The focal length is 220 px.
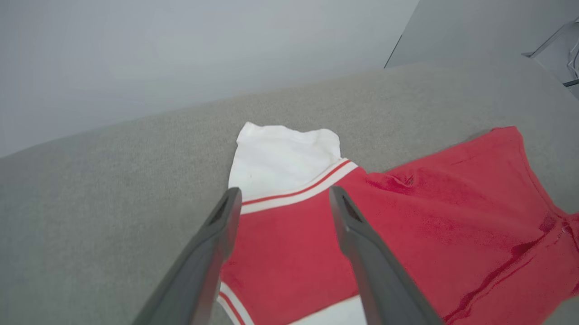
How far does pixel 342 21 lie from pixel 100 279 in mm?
560

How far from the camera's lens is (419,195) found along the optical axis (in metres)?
0.259

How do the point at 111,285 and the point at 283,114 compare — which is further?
the point at 283,114

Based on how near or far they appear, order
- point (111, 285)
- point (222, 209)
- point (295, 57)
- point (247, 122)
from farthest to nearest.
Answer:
point (295, 57)
point (247, 122)
point (111, 285)
point (222, 209)

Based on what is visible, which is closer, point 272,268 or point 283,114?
point 272,268

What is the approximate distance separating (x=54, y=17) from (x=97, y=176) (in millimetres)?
254

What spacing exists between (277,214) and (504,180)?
0.300 m

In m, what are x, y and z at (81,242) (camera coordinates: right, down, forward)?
(-0.216, 0.090, 0.220)

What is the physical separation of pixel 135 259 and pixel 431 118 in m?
0.415

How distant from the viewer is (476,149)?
294 millimetres

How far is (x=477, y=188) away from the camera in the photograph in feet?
0.856

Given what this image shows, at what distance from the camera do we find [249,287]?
206mm

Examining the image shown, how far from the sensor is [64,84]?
0.382 metres

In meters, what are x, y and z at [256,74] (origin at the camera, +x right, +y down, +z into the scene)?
(-0.075, -0.187, 0.507)

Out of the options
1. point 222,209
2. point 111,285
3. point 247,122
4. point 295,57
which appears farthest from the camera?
point 295,57

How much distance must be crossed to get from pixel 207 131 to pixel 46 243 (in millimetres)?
209

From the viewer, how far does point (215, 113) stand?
0.318 m

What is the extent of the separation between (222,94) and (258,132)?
288 mm

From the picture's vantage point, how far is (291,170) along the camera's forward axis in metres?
0.258

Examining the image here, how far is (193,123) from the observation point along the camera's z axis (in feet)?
1.005

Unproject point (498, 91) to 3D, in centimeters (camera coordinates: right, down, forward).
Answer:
(37.5, -11.6, 38.1)

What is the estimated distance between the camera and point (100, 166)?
0.875 ft
